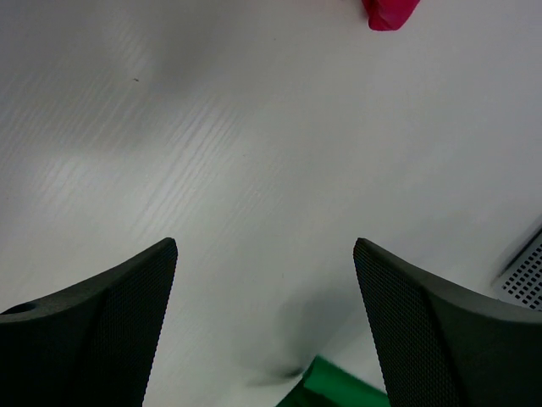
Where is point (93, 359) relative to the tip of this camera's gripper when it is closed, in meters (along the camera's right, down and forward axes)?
(-0.040, 0.019, -0.070)

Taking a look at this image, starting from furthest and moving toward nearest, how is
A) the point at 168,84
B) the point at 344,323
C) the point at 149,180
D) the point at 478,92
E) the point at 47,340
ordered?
1. the point at 344,323
2. the point at 478,92
3. the point at 149,180
4. the point at 168,84
5. the point at 47,340

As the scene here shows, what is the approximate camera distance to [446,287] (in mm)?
91

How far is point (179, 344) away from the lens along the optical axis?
0.970 feet

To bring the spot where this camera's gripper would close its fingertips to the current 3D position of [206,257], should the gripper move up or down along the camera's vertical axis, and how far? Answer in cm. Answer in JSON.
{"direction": "down", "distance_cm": 2.2}

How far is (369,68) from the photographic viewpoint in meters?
0.241

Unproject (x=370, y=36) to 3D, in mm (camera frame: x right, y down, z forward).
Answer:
(68, -116, 228)

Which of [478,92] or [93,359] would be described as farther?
[478,92]

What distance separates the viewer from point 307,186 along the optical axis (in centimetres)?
27.2

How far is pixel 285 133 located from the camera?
23.5cm

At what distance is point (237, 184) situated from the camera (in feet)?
0.779

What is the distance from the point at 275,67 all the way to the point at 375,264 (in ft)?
0.459

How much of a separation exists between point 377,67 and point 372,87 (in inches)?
0.58

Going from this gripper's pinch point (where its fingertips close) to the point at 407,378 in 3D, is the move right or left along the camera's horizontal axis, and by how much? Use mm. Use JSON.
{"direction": "right", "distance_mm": 43}

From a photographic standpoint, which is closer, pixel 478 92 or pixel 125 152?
pixel 125 152

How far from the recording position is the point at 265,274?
303mm

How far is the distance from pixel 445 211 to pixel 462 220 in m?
0.059

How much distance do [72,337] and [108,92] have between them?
0.137 meters

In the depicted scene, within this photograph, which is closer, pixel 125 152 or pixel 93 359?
pixel 93 359

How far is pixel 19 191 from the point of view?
0.173 meters

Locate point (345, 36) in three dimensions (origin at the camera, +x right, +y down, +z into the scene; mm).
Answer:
(48, -111, 218)

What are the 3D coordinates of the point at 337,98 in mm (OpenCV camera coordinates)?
(48, -77, 241)

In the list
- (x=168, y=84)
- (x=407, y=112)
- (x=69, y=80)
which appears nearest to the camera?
(x=69, y=80)

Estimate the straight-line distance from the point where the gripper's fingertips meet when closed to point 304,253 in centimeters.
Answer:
17.1

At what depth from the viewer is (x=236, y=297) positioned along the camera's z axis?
30.0 cm

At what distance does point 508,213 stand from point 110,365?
588mm

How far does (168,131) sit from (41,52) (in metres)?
0.068
